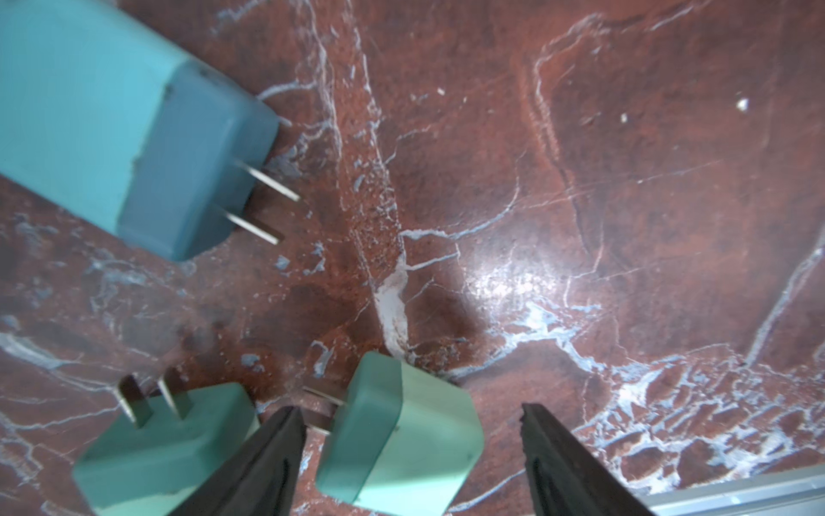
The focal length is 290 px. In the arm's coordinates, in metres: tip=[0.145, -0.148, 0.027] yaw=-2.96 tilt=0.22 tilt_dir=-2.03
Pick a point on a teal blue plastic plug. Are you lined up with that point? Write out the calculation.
Teal blue plastic plug: at (111, 111)
Going straight down, the gripper lands at: (411, 420)
Error right in the picture ~ -0.061 m
Error up in the picture ~ 0.085 m
Picture right, in the arm's axes = (cos(yaw), sin(yaw)) = (cos(-2.96), sin(-2.96)) = (-0.984, -0.181)
Picture up, in the arm's axes = (-sin(yaw), cos(yaw)) = (0.181, -0.984)
Move = error right * picture right + error up * picture up = -0.061 * (-0.984, -0.181) + 0.085 * (0.181, -0.984) = (0.075, -0.073) m
New position = tip + move = (0.145, -0.148) + (0.075, -0.073) = (0.220, -0.221) m
Distance to move = sqrt(0.075**2 + (-0.073)**2) = 0.105 m
Lined up (within 0.02 m)? 0.105 >= 0.02, so no
